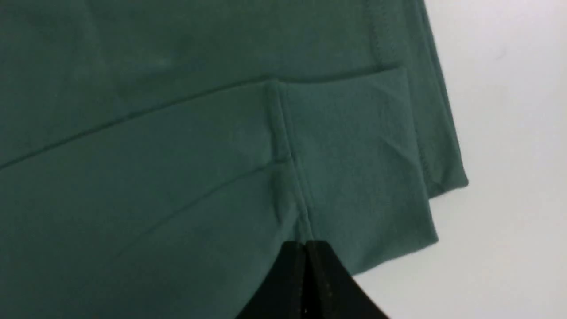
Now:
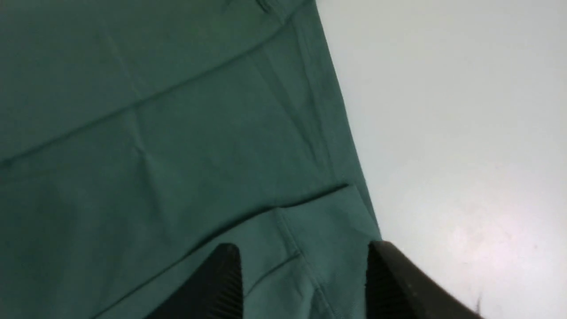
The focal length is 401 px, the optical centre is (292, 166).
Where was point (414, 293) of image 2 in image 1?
on the gripper
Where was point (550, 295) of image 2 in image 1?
out of view
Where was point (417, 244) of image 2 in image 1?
out of view
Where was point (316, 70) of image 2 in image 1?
out of view
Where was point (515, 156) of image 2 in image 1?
out of view
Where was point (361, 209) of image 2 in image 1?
out of view
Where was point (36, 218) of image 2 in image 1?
out of view
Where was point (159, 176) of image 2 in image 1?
out of view
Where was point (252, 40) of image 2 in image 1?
out of view
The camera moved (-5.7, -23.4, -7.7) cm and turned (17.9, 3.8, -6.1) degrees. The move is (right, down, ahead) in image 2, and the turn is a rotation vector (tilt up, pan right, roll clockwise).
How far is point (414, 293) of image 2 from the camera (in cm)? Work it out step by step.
Match in image 1: it moves with the camera, so can't triangulate
Estimated depth ≈ 8.5 cm
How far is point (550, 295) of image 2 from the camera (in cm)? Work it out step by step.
Match in image 1: out of view, so can't triangulate
Estimated depth ≈ 29.3 cm
